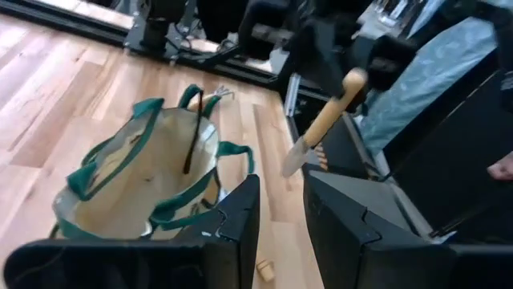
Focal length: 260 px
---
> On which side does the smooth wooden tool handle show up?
Right.
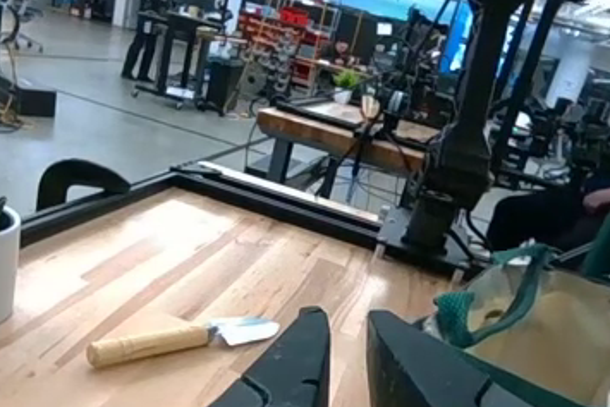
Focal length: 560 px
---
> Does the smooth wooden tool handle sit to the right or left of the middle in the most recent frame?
Left.
